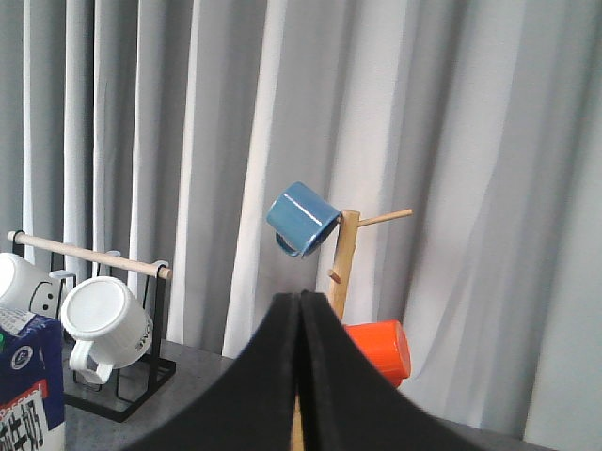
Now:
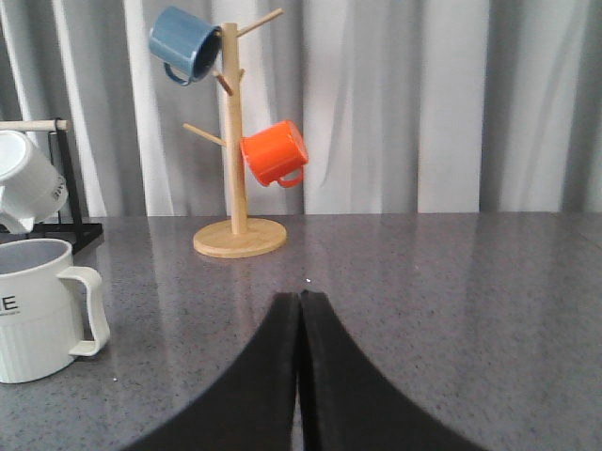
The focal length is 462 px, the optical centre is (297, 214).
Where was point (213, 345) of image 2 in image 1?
out of view
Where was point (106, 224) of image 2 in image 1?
[180, 360]
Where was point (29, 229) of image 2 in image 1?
[105, 380]
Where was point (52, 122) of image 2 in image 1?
[155, 269]
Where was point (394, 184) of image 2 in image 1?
[500, 397]
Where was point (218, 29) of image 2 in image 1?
[340, 215]
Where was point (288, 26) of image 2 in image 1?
[411, 205]
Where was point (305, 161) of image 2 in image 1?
[406, 375]
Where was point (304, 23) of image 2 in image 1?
[429, 207]
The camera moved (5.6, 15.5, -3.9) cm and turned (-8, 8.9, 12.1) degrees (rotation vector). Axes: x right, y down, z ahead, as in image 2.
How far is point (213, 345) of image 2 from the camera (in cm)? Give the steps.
Match in image 1: out of view, so can't triangulate
Depth ≈ 41.7 cm
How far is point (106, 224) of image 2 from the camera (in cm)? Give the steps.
Match in image 1: (180, 360)
Lens distortion: small
Corrected for the turn = (180, 360) rotated by (8, -8.9, -12.1) degrees = (134, 326)
Shift in y = 326 - 224 = 102 px
Pixels from centre = 326 - 214 = 112 px
Depth = (focal length * move down - pixels from centre * move ahead) / shift = (462 * 15.5 - 112 * (-3.9)) / 102 = (7161 - (-436.8)) / 102 = 7597.8 / 102 = 74.5 cm
